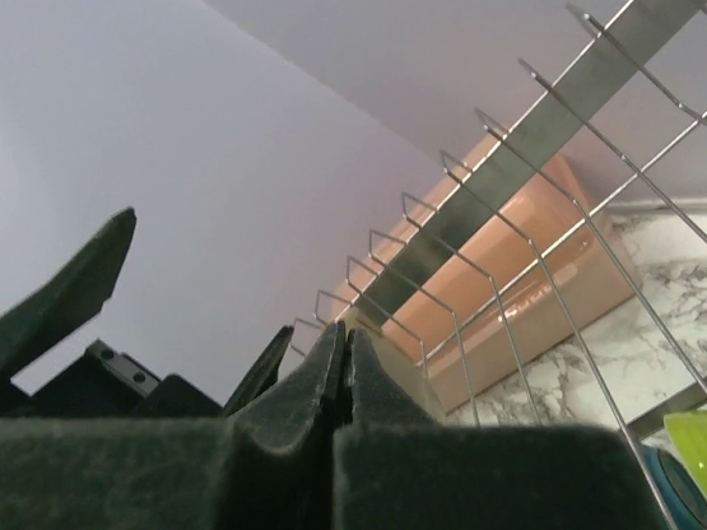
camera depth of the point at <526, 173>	26.8cm
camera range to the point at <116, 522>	3.1cm
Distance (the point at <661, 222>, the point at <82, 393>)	65.2cm
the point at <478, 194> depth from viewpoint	27.9cm
